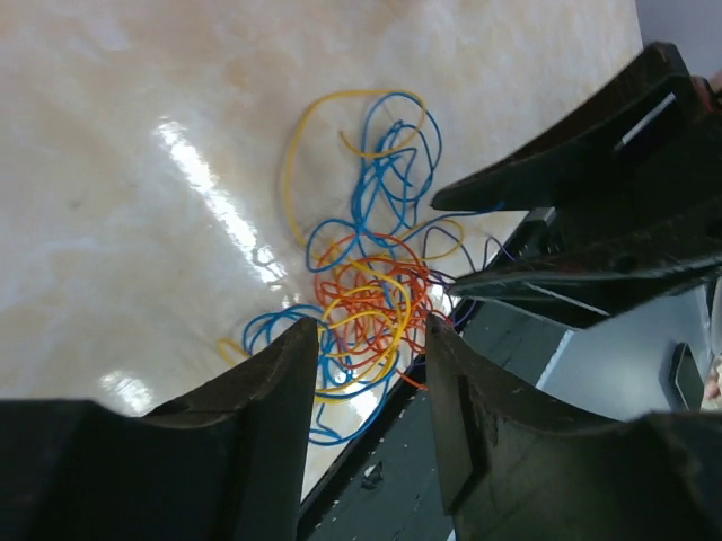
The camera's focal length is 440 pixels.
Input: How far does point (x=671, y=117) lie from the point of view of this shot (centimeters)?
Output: approx. 19.4 centimeters
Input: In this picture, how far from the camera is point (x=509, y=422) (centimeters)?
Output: approx. 6.2 centimeters
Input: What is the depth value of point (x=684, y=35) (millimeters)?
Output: approx. 558 millimeters
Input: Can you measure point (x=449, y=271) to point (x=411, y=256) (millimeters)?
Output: approx. 44 millimeters
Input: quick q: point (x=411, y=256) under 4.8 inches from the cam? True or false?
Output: false
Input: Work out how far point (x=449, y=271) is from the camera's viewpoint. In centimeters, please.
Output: approx. 32.7 centimeters
